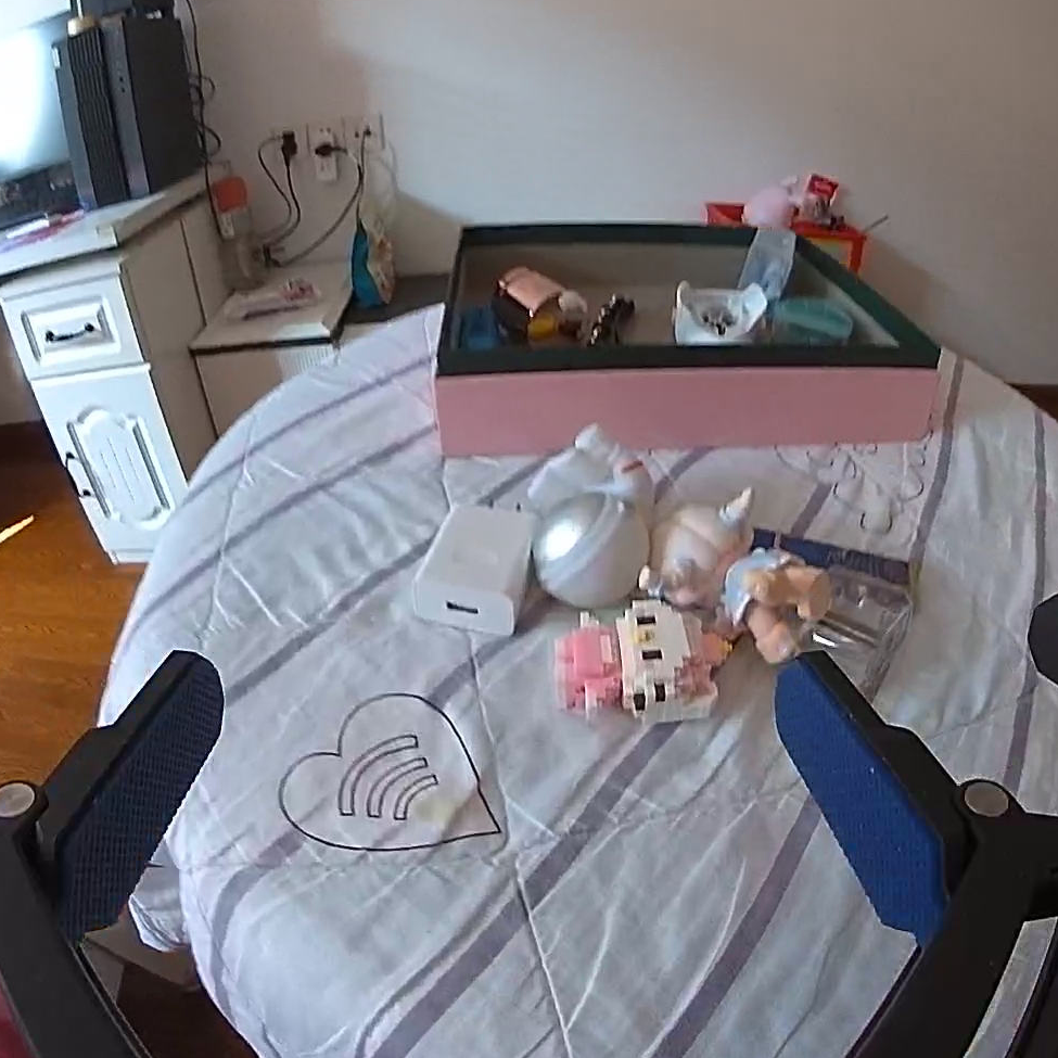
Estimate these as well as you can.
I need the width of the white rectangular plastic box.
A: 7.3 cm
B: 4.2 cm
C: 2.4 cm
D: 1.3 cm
B
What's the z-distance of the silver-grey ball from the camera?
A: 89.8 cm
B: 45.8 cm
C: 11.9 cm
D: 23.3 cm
D
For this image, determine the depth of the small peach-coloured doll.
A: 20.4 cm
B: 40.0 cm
A
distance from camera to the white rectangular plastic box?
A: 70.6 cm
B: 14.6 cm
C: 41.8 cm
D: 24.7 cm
D
